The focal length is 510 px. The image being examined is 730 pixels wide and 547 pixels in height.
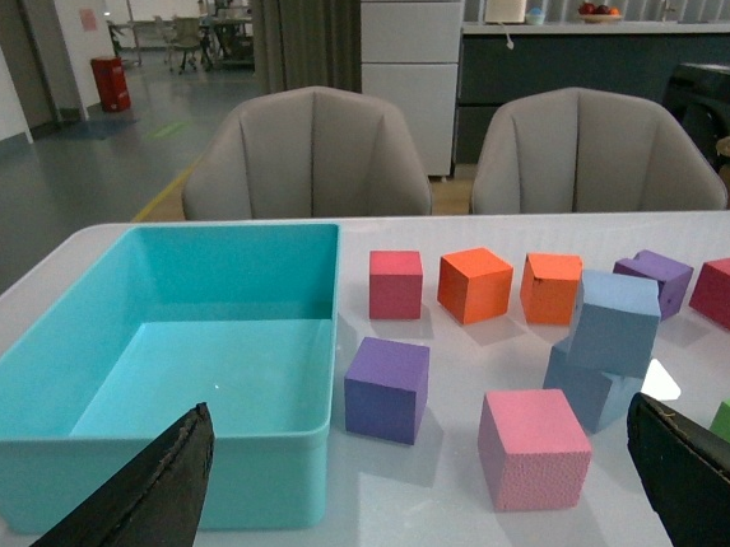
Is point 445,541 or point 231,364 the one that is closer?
point 445,541

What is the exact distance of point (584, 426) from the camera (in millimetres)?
427

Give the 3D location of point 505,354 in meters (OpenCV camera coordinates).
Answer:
(0.145, 0.084, 0.527)

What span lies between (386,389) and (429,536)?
107 mm

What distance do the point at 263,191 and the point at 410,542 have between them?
820 mm

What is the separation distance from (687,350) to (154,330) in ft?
1.89

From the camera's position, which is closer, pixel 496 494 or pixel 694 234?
pixel 496 494

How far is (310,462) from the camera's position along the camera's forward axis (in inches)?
12.01

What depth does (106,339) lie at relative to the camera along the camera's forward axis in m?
0.50

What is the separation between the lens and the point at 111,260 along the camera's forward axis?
1.707 feet

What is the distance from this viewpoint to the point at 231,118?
1.02 m

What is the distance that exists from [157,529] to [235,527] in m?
0.30

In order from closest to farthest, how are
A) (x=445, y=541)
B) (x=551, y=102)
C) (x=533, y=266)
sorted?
(x=445, y=541)
(x=533, y=266)
(x=551, y=102)

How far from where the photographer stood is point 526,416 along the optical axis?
0.36 m

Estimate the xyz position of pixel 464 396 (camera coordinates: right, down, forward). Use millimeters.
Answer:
(92, 114, 470)

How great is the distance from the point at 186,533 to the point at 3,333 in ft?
2.03

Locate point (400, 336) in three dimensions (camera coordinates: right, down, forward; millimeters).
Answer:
(39, 69, 556)

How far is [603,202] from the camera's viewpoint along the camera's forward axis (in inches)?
40.72

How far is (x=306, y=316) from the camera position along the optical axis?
1.923 feet

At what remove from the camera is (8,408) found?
0.35m

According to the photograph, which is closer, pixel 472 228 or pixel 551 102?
pixel 472 228

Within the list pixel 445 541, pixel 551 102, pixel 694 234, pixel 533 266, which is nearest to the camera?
pixel 445 541

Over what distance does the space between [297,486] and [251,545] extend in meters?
0.07
